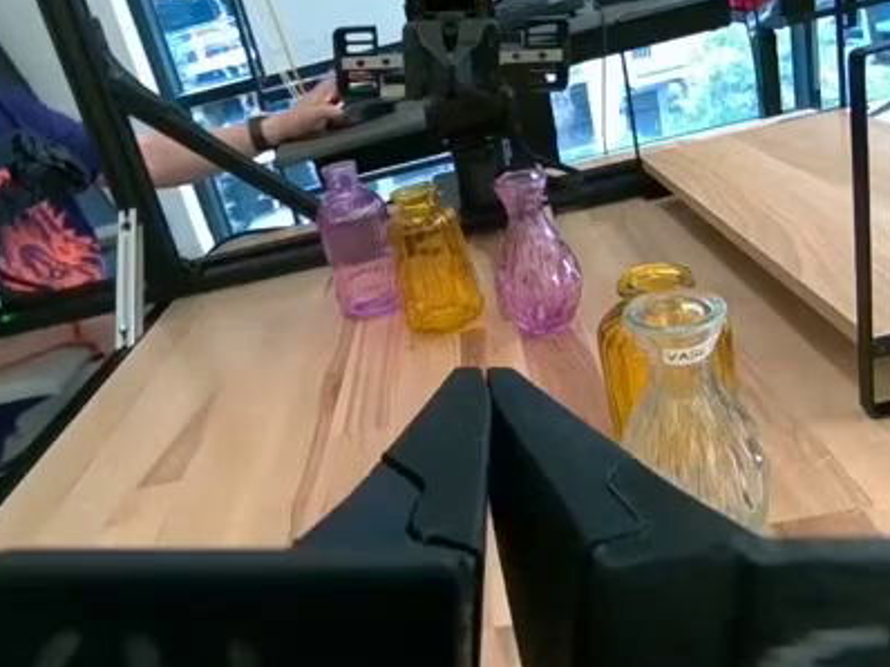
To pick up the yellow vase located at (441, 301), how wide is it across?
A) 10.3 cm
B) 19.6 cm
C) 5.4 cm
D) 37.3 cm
C
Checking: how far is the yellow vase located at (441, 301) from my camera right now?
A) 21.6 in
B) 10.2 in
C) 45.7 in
A
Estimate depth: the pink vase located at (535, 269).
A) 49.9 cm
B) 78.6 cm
A
